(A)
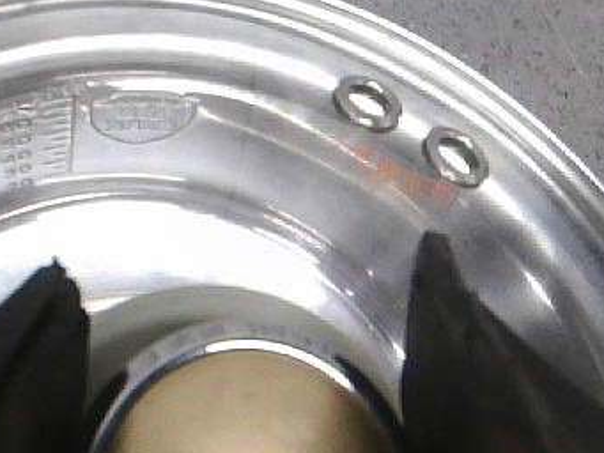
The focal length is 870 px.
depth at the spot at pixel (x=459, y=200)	22.0 cm
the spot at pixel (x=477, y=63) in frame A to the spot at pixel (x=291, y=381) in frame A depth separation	28.6 cm
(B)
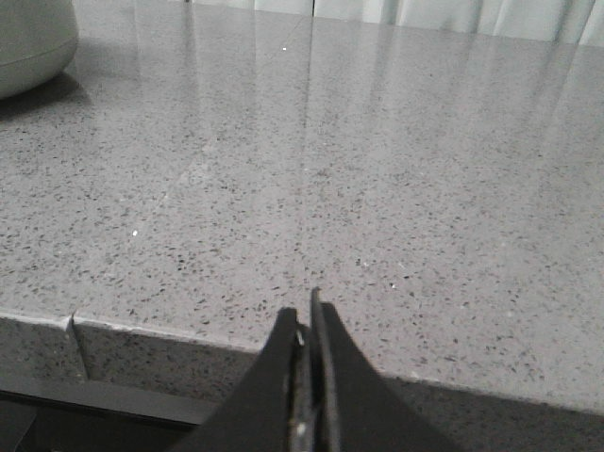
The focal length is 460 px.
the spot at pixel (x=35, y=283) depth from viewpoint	20.0 cm
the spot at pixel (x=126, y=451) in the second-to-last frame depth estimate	9.9 cm
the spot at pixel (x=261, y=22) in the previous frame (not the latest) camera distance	20.5 cm
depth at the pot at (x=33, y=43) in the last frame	33.2 cm
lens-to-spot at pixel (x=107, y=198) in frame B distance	25.8 cm
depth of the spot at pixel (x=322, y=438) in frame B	8.8 cm
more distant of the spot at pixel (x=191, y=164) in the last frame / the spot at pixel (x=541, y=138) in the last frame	The spot at pixel (x=541, y=138) in the last frame
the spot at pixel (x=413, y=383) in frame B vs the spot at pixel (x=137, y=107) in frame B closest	The spot at pixel (x=413, y=383) in frame B
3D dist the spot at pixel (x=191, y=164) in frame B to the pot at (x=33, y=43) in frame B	15.3 cm
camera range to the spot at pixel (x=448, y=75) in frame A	20.9 cm
